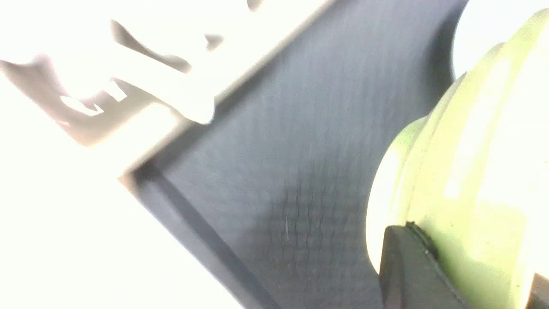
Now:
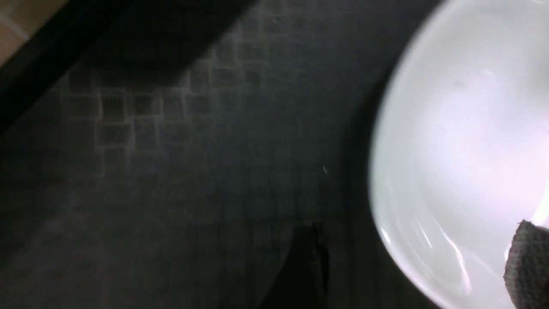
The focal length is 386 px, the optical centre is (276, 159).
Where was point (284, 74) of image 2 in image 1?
out of view
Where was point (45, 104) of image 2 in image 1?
out of view
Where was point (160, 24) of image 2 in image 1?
out of view
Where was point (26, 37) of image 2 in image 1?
out of view
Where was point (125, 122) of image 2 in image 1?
out of view
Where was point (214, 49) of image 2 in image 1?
out of view
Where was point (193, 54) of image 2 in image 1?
out of view
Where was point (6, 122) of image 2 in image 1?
out of view
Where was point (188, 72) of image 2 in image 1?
out of view
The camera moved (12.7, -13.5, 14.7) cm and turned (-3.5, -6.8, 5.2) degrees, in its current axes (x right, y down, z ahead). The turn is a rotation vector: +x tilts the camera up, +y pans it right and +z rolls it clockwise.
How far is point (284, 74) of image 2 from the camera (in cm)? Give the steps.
In image 1: out of view, so can't triangulate
Depth by eye ≈ 15.5 cm
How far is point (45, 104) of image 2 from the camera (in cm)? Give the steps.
In image 1: out of view, so can't triangulate
Depth by eye ≈ 13.3 cm
